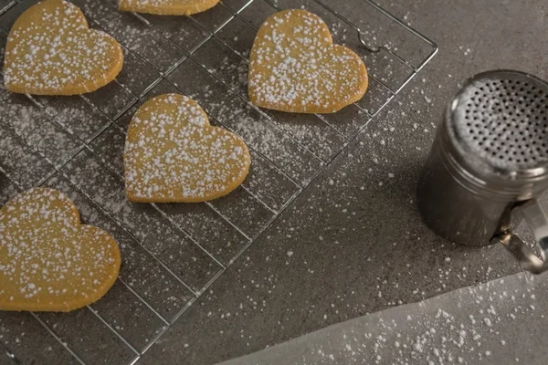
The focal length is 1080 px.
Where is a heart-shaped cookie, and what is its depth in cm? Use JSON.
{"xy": [181, 154], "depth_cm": 64.0}
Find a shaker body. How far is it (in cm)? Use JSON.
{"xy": [456, 203], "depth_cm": 60.8}
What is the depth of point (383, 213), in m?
0.65
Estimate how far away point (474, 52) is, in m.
0.71
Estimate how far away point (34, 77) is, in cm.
66.7
